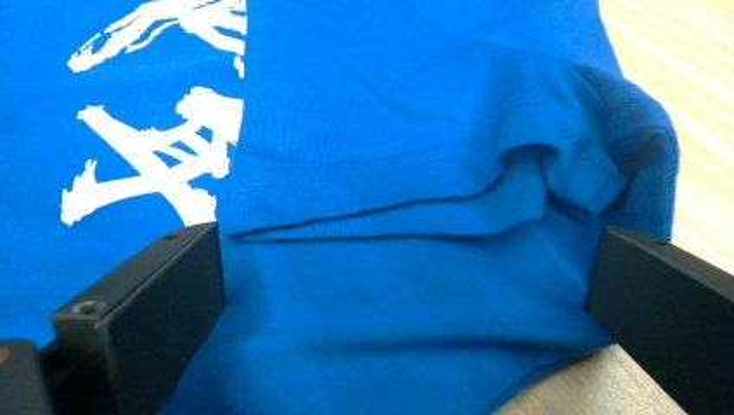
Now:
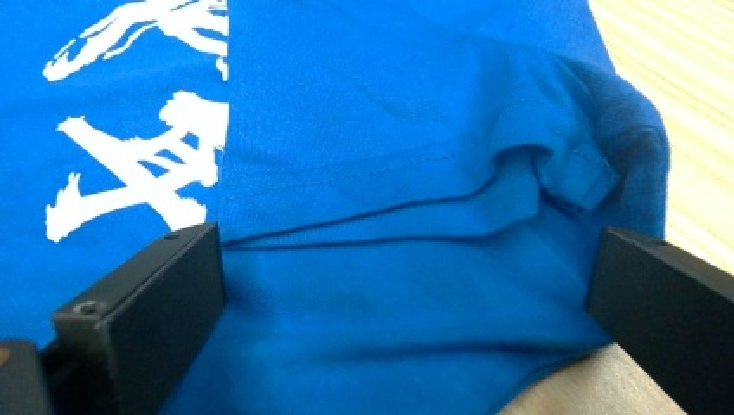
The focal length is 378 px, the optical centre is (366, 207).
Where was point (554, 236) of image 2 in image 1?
moved
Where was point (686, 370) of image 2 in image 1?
on the gripper
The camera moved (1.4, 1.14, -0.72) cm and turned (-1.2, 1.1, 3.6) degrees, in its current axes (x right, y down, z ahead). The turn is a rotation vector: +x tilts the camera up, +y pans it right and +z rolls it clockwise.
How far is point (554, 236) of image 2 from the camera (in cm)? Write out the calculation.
Match in image 1: it moved, so can't triangulate
Estimated depth: about 8.8 cm
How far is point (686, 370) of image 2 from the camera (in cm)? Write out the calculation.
Match in image 1: it moves with the camera, so can't triangulate
Estimated depth: about 6.1 cm
